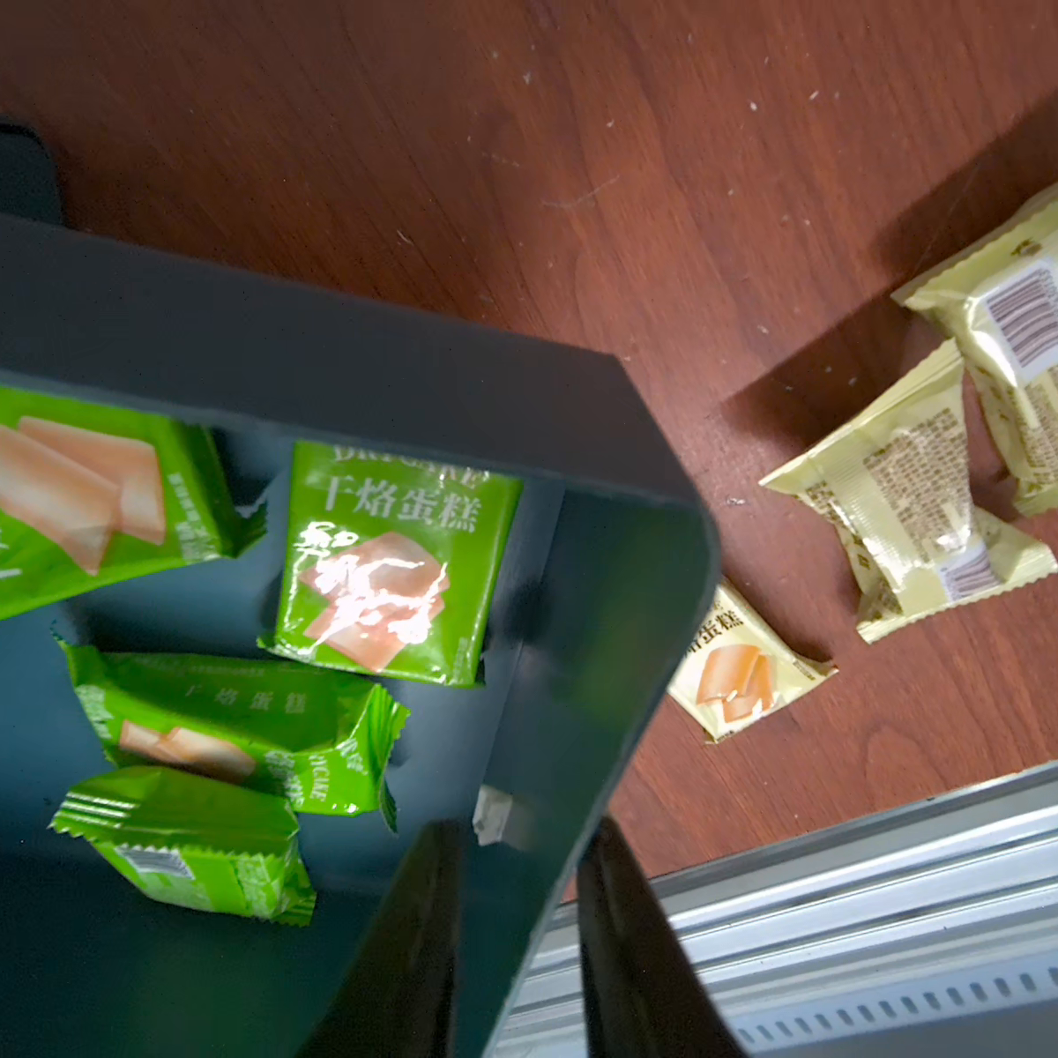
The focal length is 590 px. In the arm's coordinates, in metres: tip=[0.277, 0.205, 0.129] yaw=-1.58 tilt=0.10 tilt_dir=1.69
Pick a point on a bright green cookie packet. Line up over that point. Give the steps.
Bright green cookie packet: at (284, 729)
Where the gripper would land: (533, 860)
Offset right in the image ≈ -0.066 m
Offset up in the image ≈ -0.021 m (as if seen from straight overhead; perspective puts the point's pixel above the landing spot)
Image right, in the arm's axes = (cos(yaw), sin(yaw)) = (cos(-1.58), sin(-1.58)) = (-0.009, -1.000)
Image up, in the arm's axes = (-sin(yaw), cos(yaw)) = (1.000, -0.009)
Move = offset right × image right + offset up × image up = -0.066 × (-0.009, -1.000) + (-0.021) × (1.000, -0.009) = (-0.020, 0.066) m
Goal = tip + move = (0.277, 0.205) + (-0.020, 0.066) = (0.257, 0.271) m
Length of the move = √((-0.020)² + 0.066²) = 0.069 m
Lined up before the move (within 0.02 m)? 0.069 ≥ 0.02, so no
